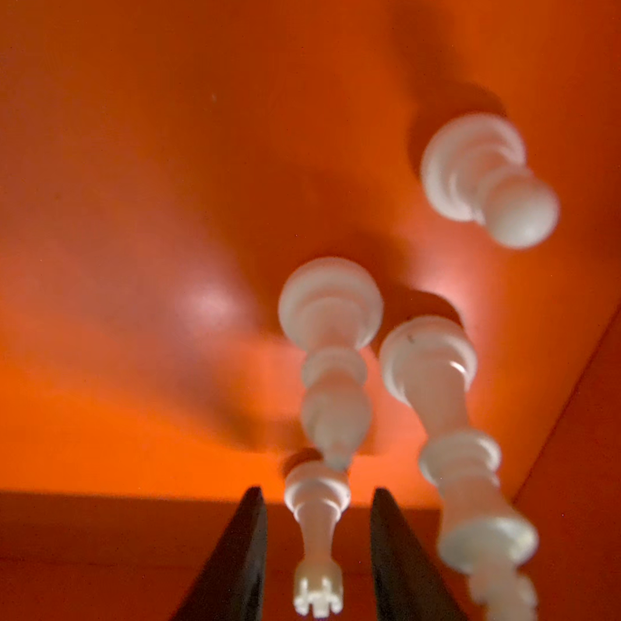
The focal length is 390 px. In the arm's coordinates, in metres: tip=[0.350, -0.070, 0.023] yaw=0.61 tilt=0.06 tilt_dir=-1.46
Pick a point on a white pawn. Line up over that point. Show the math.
White pawn: pixel (481, 185)
Spot straight below the gripper: (312, 508)
Error right in the image ~ 0.022 m
Error up in the image ~ 0.076 m
Image right, in the arm's axes = (cos(yaw), sin(yaw)) = (cos(0.61), sin(0.61)) = (0.820, 0.573)
Image up, in the arm's axes = (-sin(yaw), cos(yaw)) = (-0.573, 0.820)
Move = error right * image right + error up * image up = 0.022 * (0.820, 0.573) + 0.076 * (-0.573, 0.820) = (-0.026, 0.075) m
New position = tip + move = (0.350, -0.070) + (-0.026, 0.075) = (0.324, 0.005) m
Length of the move = sqrt((-0.026)**2 + 0.075**2) = 0.079 m
Lined up already (within 0.02 m)? 0.079 >= 0.02, so no
